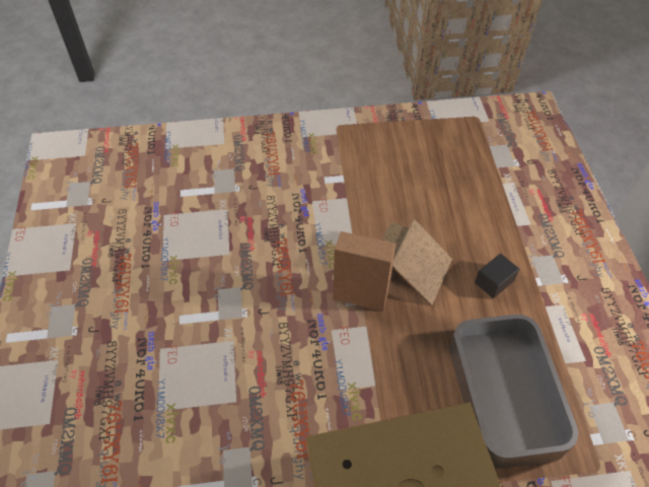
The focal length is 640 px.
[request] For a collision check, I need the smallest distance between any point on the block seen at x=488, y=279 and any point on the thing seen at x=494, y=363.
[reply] approximately 0.05 m
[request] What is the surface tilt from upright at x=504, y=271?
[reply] approximately 89°
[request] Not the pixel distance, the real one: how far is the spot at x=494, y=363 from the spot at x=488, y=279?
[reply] approximately 0.12 m
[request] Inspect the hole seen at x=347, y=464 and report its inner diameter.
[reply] approximately 0.01 m
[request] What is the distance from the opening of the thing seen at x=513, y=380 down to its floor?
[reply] approximately 0.03 m
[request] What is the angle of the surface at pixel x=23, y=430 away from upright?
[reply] approximately 90°
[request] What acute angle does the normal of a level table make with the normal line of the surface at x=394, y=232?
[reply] approximately 0°
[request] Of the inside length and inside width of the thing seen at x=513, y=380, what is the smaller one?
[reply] approximately 0.10 m
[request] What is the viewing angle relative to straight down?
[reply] approximately 36°
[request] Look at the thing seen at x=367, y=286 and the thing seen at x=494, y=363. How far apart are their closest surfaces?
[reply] approximately 0.10 m
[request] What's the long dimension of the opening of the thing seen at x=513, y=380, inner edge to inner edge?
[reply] approximately 0.17 m
